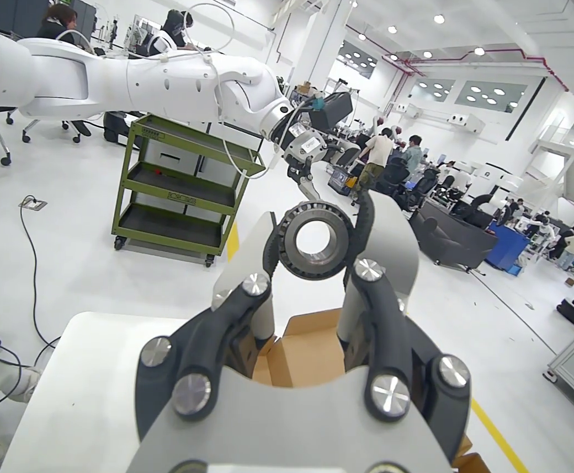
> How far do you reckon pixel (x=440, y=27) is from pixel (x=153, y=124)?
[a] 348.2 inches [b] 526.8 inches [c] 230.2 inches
c
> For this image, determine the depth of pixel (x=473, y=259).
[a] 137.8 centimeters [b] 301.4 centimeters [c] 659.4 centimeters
b
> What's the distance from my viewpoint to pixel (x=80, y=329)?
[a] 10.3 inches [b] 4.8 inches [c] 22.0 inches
c
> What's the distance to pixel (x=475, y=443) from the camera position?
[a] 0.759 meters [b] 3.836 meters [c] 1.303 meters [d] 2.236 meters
c
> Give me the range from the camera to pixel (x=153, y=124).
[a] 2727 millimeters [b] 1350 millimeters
b
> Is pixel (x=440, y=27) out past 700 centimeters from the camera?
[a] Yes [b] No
b
